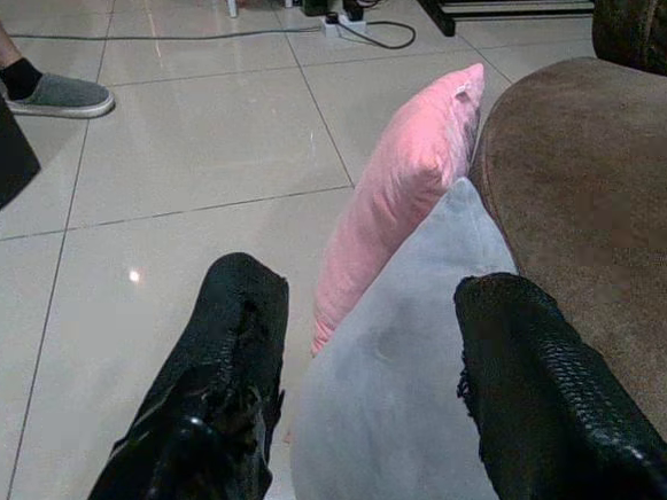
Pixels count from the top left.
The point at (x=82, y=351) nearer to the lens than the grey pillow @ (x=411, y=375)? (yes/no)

No.

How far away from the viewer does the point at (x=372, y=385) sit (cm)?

33.3 centimetres.

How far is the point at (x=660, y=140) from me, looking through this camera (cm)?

37.7 centimetres.

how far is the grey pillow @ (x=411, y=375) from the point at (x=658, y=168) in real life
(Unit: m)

0.249 metres.

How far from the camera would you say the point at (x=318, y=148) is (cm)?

104.7 centimetres.

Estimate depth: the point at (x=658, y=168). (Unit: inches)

13.9 inches.

